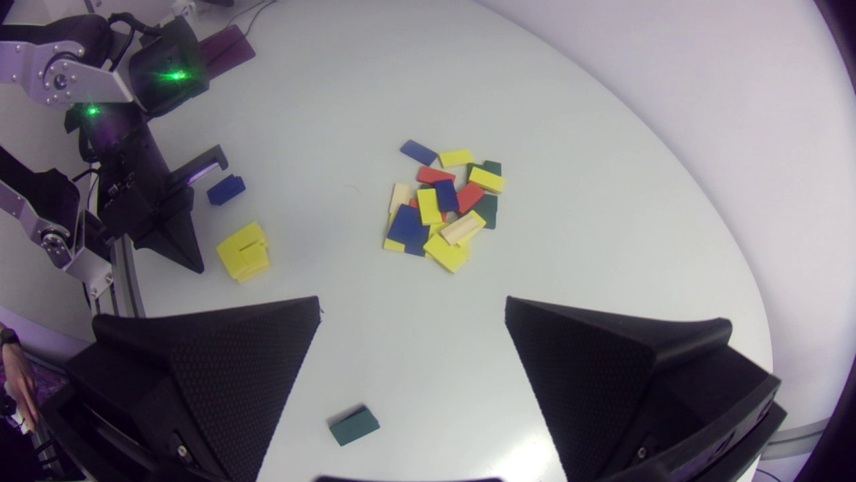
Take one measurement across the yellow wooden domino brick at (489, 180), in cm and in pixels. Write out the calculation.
Physical size ~ 4.1 cm
Edges: (471, 173), (503, 186)
Size in the image = sqrt((503 - 471)**2 + (186 - 173)**2) = 35 px
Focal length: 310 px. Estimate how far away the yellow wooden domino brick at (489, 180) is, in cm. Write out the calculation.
Distance from the camera = focal length * physical size / size in the image = 310 * 4.1 / 35 = 36.3 cm
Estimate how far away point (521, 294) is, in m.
0.301
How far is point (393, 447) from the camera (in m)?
0.225
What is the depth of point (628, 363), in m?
0.048
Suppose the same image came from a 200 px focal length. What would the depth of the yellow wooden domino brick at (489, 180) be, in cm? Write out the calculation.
Distance from the camera = focal length * physical size / size in the image = 200 * 4.1 / 35 = 23.4 cm
